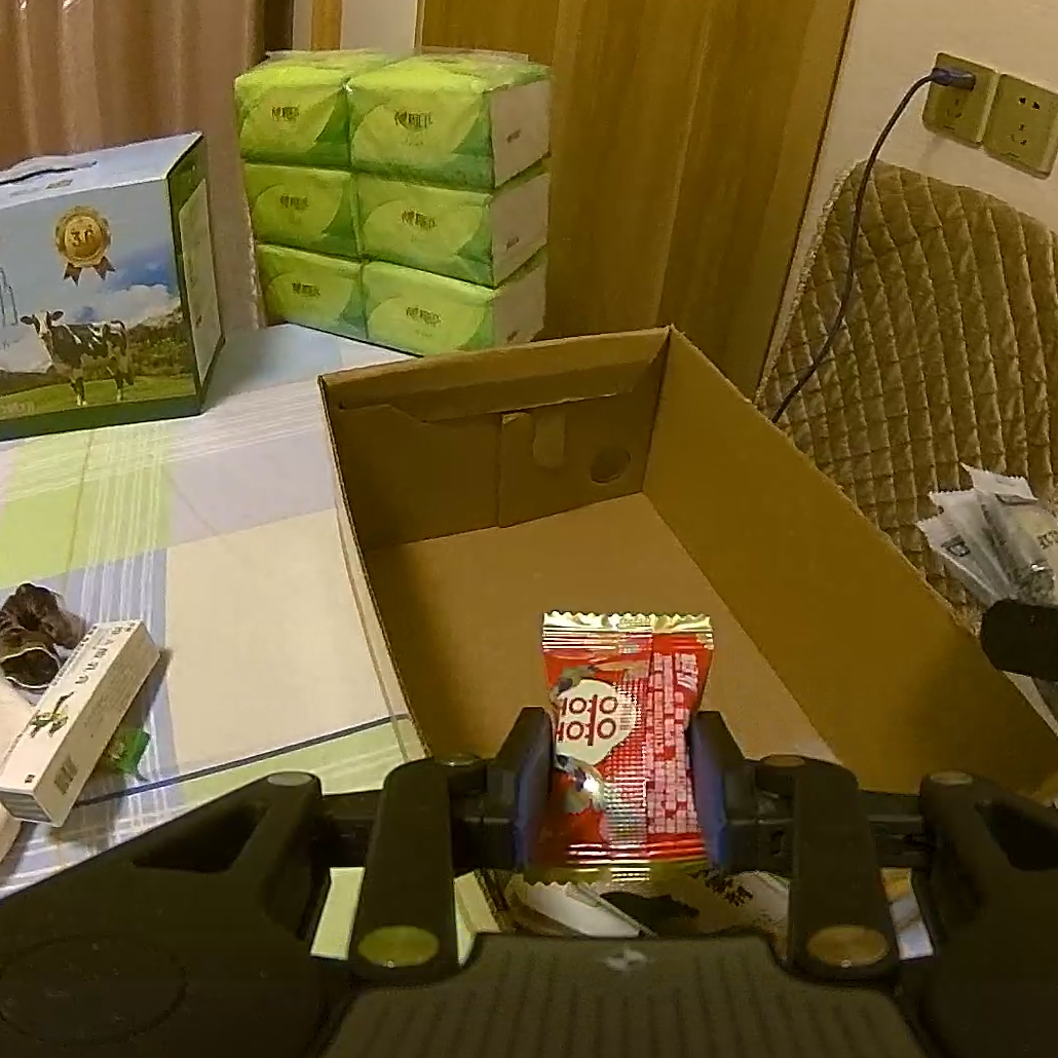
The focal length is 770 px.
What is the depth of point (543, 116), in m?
0.517
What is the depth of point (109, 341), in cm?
46.1
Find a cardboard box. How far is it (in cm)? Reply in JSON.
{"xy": [48, 289], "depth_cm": 41.6}
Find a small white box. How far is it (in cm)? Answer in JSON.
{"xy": [88, 696], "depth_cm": 29.8}
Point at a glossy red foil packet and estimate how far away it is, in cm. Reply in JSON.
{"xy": [625, 674], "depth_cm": 15.6}
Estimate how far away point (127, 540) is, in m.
0.428
